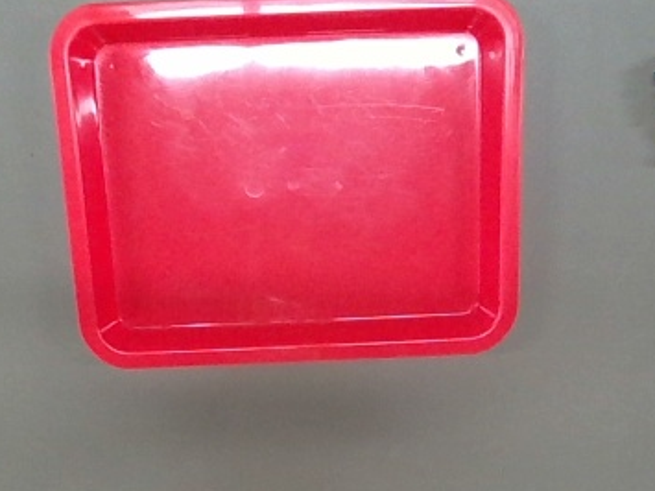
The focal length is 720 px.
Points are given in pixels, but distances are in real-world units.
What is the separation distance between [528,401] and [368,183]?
224 millimetres

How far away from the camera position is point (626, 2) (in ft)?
1.791

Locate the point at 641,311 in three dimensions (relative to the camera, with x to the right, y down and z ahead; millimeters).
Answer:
(253, 54, 581)

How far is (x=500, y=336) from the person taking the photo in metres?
0.547

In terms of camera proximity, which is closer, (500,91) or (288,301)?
(500,91)

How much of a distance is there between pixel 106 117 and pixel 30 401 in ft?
0.775

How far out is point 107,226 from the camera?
0.547 meters

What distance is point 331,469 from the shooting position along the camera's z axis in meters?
0.587

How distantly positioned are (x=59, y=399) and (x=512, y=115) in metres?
0.414

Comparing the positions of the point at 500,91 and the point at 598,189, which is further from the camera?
the point at 598,189

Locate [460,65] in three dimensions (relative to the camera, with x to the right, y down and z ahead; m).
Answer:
(0.098, -0.133, 0.545)

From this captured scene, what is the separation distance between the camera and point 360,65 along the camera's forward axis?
54.1 cm

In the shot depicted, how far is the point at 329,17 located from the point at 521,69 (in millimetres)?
141

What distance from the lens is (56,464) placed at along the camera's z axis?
0.573 m

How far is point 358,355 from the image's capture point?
0.545 metres

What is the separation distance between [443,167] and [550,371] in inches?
7.49

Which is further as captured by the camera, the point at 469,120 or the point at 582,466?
the point at 582,466

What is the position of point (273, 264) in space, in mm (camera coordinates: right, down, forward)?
(-42, 16, 559)

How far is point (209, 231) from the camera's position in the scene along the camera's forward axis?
21.77 inches

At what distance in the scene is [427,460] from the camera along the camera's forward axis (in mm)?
590

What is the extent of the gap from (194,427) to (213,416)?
0.018m
